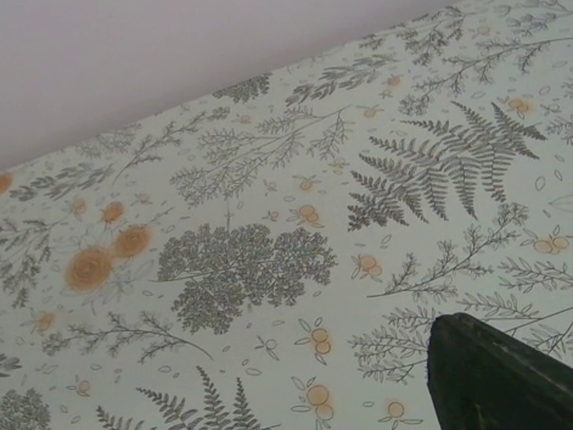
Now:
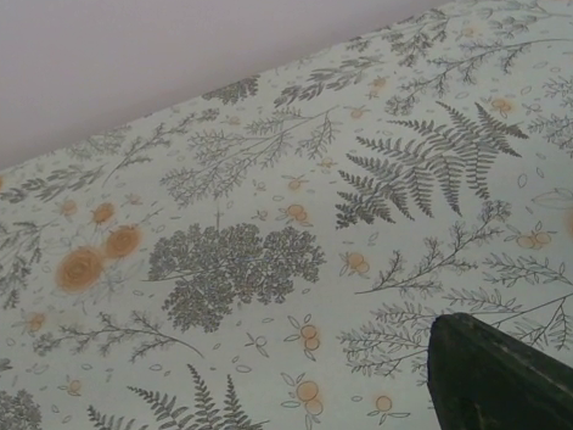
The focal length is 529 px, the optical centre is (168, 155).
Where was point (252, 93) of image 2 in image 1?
[263, 91]
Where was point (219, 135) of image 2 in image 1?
[230, 134]
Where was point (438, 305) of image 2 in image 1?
[451, 309]
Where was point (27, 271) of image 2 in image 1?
[36, 269]
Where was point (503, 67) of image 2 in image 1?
[520, 66]
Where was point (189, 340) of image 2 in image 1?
[198, 342]
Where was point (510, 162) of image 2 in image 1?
[527, 164]
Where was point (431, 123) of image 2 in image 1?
[446, 123]
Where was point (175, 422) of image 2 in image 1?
[184, 424]
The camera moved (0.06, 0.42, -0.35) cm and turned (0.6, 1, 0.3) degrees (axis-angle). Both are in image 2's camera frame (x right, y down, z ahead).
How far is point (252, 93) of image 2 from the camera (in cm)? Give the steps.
Match in image 1: (263, 91)
Lens distortion: small
Corrected for the turn = (263, 91) rotated by (-0.6, -1, -0.3) degrees = (253, 96)
Shift in y = 96 - 93 = 3 px, too small to triangulate
Depth ≈ 50.3 cm
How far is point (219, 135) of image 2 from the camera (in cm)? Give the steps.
Match in image 1: (230, 134)
Lens distortion: small
Corrected for the turn = (230, 134) rotated by (-0.6, -1, -0.3) degrees = (221, 139)
Shift in y = 139 - 135 = 4 px, too small to triangulate
Depth ≈ 47.8 cm
